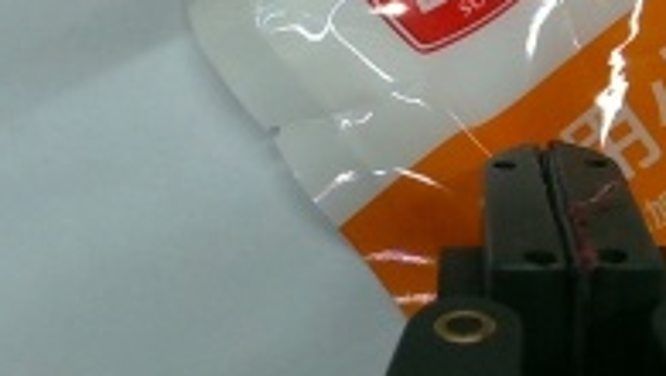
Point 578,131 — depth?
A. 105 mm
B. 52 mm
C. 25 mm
A. 105 mm
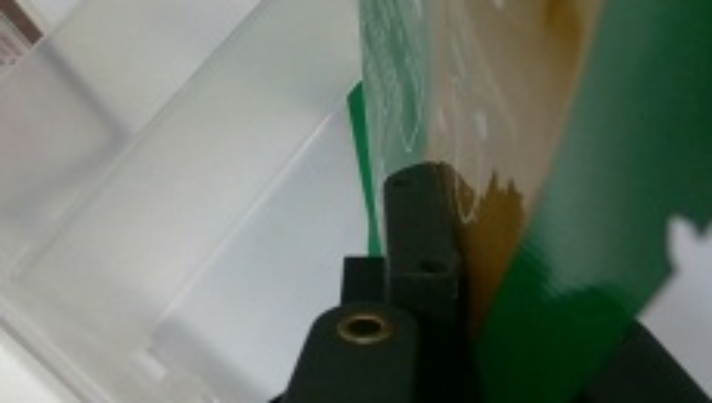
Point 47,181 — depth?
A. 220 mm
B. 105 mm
A. 220 mm
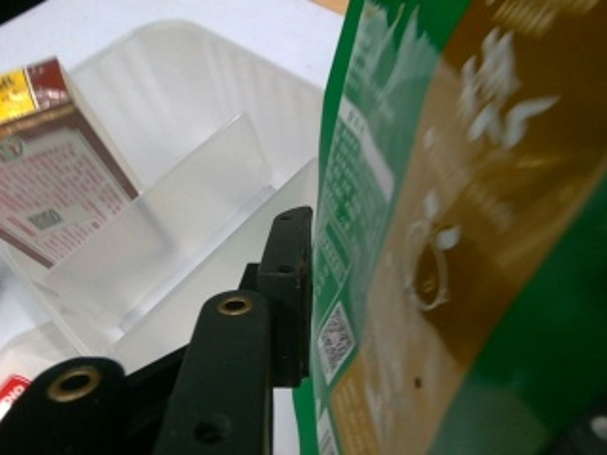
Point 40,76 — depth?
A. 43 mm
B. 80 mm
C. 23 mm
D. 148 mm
D. 148 mm
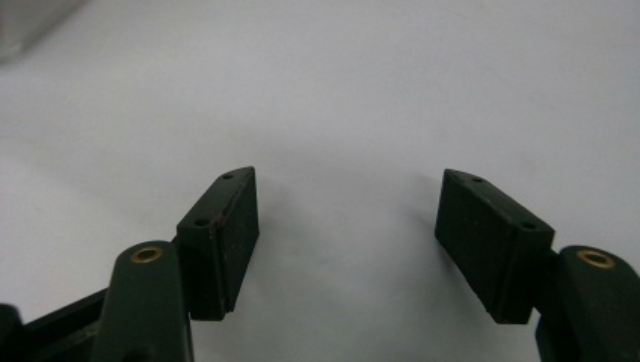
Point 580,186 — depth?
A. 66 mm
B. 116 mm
B. 116 mm
